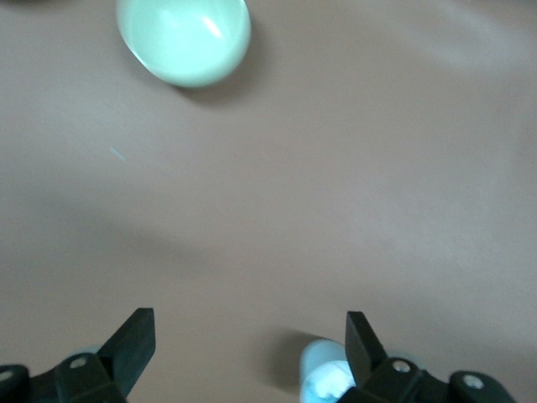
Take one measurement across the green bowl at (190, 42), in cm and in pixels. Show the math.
Real span: about 13.1 cm
Opposite edges: (126, 43), (247, 43)
Apparent span = 247 - 126 = 121 px
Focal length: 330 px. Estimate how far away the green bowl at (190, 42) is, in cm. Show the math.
Depth = focal length * real span / apparent span = 330 * 13.1 / 121 = 35.7 cm
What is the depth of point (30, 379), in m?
0.102
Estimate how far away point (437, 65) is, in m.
0.410
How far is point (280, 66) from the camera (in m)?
0.404
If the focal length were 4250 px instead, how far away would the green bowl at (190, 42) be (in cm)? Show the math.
Depth = focal length * real span / apparent span = 4250 * 13.1 / 121 = 460.1 cm
